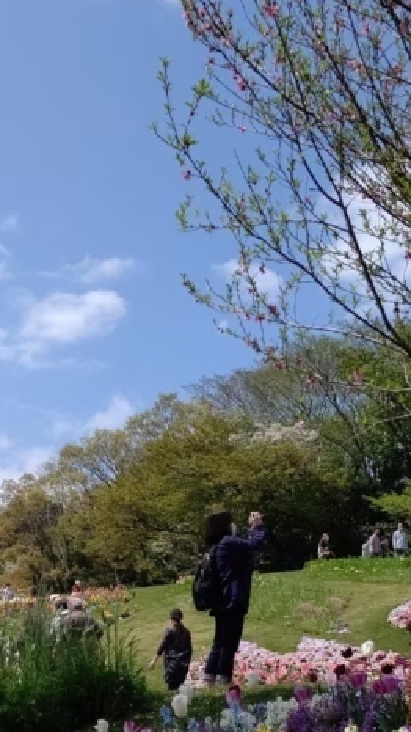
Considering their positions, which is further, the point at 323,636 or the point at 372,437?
the point at 372,437

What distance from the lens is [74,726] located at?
9096 millimetres

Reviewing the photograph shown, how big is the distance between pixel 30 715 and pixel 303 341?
17.6 ft

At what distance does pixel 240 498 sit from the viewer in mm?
31149

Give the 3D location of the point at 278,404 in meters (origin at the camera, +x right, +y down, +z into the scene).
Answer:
(3.05, 1.63, 41.71)

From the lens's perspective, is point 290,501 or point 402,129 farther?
point 290,501

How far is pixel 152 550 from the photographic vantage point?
104 feet

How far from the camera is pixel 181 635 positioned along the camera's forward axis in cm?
1011

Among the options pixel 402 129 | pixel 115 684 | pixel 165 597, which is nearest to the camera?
pixel 402 129

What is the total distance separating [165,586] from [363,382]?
21.1m

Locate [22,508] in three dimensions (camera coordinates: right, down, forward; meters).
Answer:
(-7.35, 5.74, 40.27)

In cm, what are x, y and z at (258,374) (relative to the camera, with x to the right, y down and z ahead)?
(220, 41, 4193)

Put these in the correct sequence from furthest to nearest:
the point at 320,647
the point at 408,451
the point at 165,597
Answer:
1. the point at 408,451
2. the point at 165,597
3. the point at 320,647

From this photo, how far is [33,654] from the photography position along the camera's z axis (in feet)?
30.9

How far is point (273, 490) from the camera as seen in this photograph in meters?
31.9

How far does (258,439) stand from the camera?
3356 centimetres

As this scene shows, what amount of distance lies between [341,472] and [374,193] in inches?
1218

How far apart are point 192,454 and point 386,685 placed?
25158 millimetres

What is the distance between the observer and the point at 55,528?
114 feet

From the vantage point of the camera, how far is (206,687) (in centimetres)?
1036

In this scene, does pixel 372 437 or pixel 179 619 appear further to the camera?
pixel 372 437

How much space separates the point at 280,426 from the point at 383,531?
5.26m

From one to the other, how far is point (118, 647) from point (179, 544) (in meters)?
21.8
